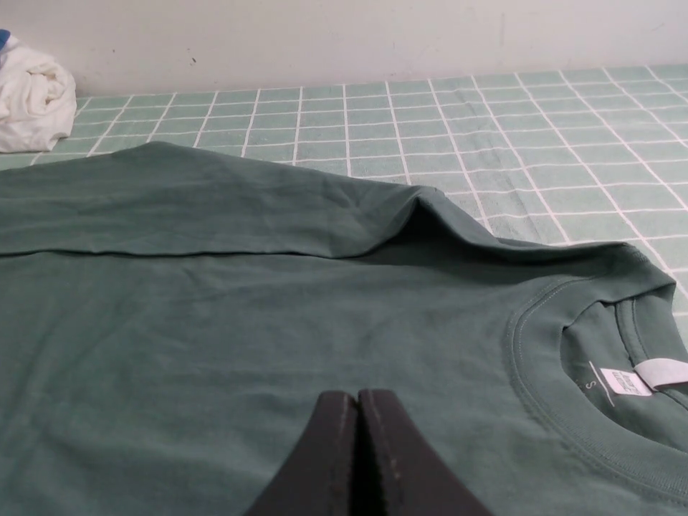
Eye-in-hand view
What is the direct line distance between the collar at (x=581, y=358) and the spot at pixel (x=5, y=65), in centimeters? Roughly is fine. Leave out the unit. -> 62
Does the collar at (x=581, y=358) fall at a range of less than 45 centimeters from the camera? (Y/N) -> Y
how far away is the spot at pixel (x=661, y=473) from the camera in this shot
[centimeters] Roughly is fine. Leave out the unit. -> 27
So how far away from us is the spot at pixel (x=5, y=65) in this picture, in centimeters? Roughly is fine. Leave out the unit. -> 67
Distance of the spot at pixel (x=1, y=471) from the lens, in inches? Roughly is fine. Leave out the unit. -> 11
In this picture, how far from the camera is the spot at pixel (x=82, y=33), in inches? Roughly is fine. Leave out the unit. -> 28
